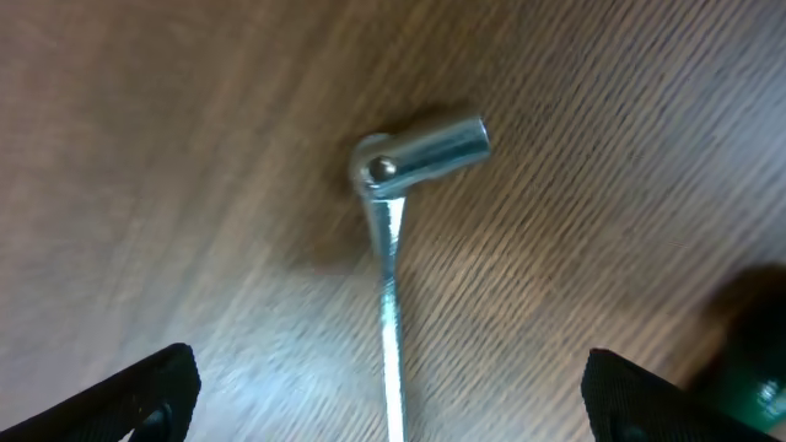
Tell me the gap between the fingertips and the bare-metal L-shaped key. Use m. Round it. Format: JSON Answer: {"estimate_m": 0.05}
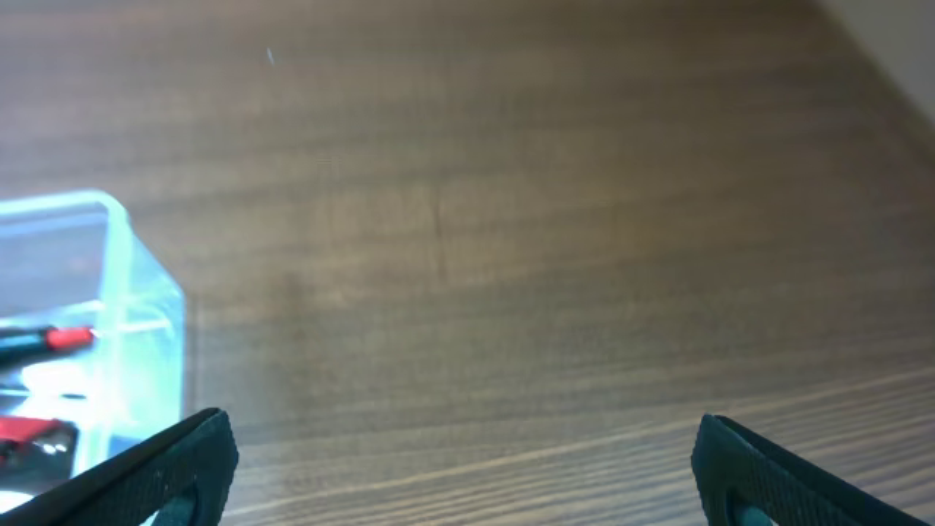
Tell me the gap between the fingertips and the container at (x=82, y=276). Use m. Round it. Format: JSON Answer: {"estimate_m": 0.37}
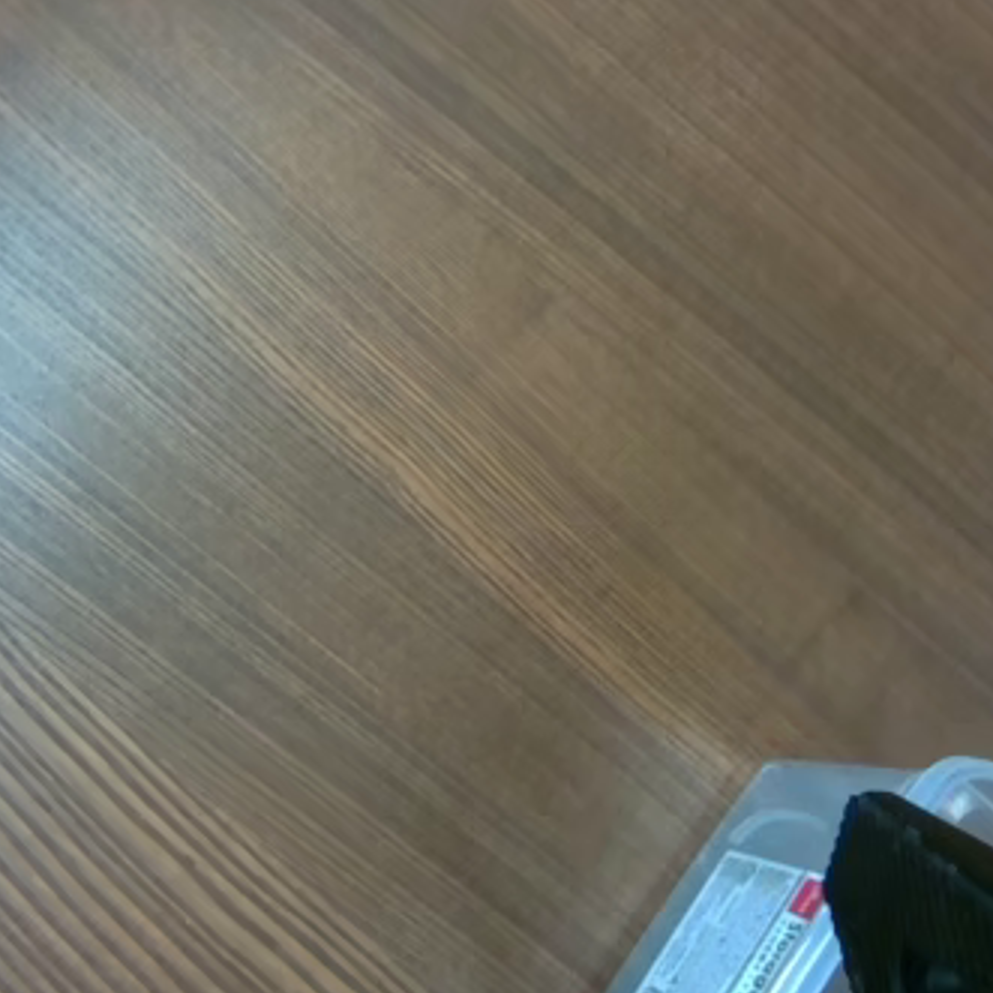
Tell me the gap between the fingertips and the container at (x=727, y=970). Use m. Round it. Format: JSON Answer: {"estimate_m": 0.23}
